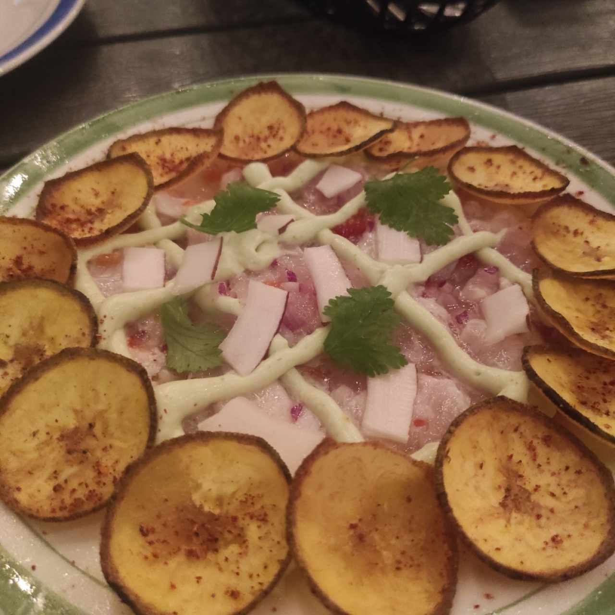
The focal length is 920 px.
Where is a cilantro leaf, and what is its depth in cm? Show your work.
Location: (235, 208)
Edges: (186, 226), (275, 192)
Span in pixels = sqrt((275 - 186)**2 + (226 - 192)**2) = 95 px
Real span ~ 3.3 cm
Distance = focal length * real span / span in pixels = 920 * 3.3 / 95 = 32.0 cm
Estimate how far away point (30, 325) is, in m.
0.290
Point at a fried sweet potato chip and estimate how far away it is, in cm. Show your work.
Location: (505, 176)
Edges: (448, 165), (565, 187)
Span in pixels = sqrt((565 - 448)**2 + (187 - 165)**2) = 119 px
Real span ~ 4.5 cm
Distance = focal length * real span / span in pixels = 920 * 4.5 / 119 = 34.8 cm
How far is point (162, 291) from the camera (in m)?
0.310
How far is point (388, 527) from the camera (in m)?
0.261
